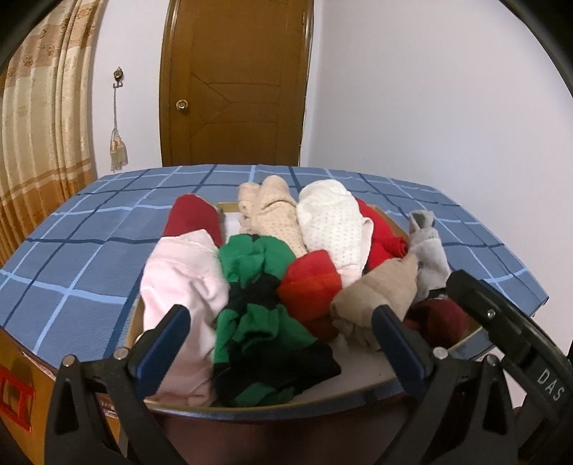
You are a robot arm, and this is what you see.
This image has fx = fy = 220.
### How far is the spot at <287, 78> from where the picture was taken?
1.099 m

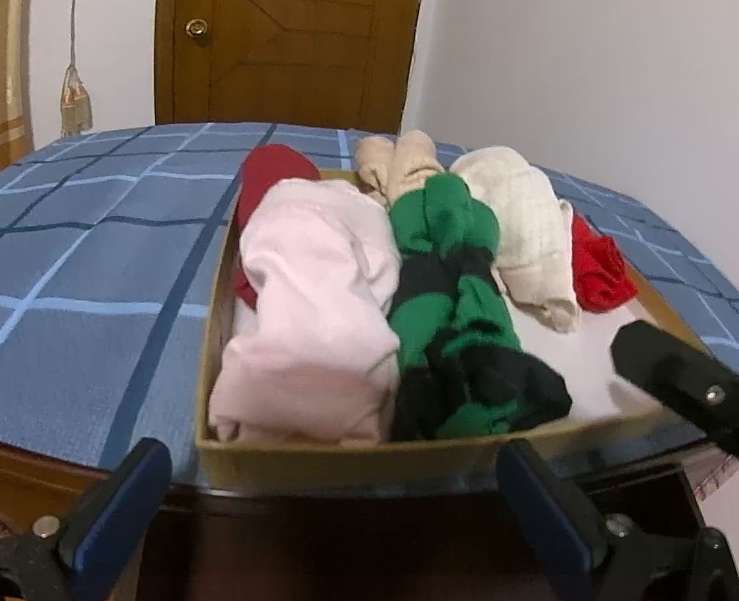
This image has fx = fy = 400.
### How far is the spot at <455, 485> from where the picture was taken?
0.141 m

